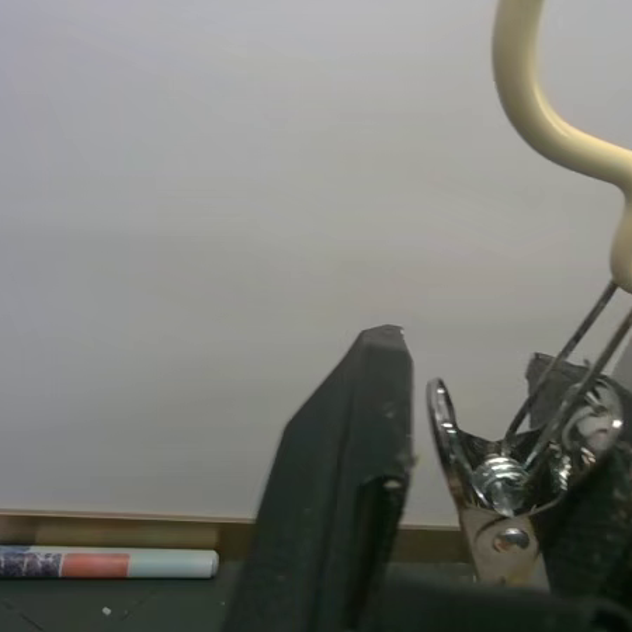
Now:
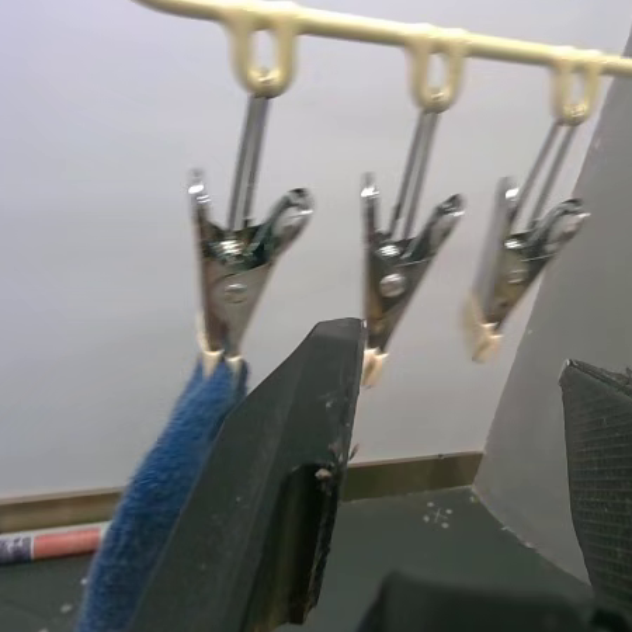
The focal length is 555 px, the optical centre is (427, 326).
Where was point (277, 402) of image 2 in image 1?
on the gripper
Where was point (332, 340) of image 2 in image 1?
on the gripper
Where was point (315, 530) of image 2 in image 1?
on the gripper
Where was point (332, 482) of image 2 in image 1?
on the gripper
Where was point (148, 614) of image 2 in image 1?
on the gripper
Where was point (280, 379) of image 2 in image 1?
on the gripper
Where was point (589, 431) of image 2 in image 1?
on the gripper
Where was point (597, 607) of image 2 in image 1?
on the gripper
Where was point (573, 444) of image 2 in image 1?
on the gripper
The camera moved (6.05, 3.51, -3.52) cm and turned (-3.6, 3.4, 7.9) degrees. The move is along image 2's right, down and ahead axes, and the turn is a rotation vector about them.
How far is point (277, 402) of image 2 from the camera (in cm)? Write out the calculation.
Match in image 1: it moves with the camera, so can't triangulate
Depth by eye ~ 7.3 cm
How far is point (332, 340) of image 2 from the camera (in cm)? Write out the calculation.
Match in image 1: it moves with the camera, so can't triangulate
Depth by eye ~ 8.7 cm
